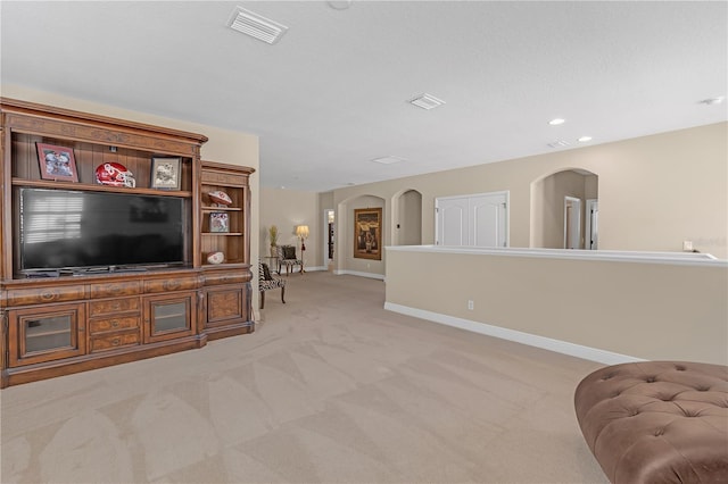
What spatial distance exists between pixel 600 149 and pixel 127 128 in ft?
20.5

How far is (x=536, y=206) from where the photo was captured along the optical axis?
6207 mm

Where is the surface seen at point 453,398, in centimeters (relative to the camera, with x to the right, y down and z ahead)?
(68, 120, 261)

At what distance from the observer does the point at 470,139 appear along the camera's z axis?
16.3ft

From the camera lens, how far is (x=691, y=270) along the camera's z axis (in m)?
2.98

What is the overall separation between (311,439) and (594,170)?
559cm

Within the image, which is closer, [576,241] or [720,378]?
[720,378]

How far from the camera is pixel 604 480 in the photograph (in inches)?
69.5

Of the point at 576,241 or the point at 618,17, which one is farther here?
the point at 576,241

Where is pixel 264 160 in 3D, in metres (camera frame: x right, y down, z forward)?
(-1.87, -1.53, 6.41)

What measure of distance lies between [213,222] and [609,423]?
4237 millimetres

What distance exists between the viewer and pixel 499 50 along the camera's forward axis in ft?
8.34

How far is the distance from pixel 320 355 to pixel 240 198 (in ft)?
7.66

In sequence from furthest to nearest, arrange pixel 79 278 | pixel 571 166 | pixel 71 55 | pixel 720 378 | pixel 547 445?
pixel 571 166 → pixel 79 278 → pixel 71 55 → pixel 547 445 → pixel 720 378

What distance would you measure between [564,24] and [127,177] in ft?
13.3

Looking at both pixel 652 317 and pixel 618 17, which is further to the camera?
pixel 652 317

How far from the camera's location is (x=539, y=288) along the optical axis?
12.8 feet

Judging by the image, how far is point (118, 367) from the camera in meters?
3.22

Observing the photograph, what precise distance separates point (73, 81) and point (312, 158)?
3.59 metres

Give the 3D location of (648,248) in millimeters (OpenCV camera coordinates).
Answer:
(4006, 88, 4805)

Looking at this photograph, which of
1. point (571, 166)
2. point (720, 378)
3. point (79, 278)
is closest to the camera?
point (720, 378)

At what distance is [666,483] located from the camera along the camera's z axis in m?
1.15

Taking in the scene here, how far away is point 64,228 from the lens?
3.19m
